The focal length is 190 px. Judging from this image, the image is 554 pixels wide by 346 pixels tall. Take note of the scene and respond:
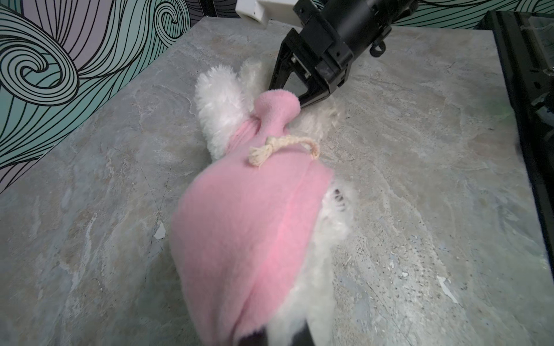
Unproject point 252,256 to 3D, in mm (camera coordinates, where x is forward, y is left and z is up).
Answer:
(65, 7, -25)

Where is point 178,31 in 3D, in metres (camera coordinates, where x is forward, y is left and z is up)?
(0.578, 0.281, 0.408)

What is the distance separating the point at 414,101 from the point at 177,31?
0.64 metres

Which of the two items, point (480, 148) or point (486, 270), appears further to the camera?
point (480, 148)

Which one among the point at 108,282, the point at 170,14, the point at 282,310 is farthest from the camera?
the point at 170,14

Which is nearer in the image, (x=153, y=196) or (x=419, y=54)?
(x=153, y=196)

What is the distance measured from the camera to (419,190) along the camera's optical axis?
0.24 m

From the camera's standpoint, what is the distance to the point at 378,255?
205mm

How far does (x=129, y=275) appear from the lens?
0.23m

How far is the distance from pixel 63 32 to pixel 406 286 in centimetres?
67.3

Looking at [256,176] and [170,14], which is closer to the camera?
[256,176]

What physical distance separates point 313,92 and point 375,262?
176 millimetres

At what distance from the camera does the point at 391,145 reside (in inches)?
10.82

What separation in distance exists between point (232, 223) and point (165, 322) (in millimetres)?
198

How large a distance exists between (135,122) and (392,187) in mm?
448

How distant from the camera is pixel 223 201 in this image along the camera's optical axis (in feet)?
0.26

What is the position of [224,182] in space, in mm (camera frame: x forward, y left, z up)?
(87, 22, -2)

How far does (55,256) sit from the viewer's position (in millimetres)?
250

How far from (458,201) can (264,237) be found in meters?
0.27

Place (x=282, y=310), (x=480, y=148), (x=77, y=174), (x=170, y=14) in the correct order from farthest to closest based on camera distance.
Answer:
(x=170, y=14), (x=77, y=174), (x=480, y=148), (x=282, y=310)

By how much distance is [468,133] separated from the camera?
270mm

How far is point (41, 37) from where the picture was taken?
0.35 m

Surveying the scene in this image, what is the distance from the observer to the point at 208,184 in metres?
0.09
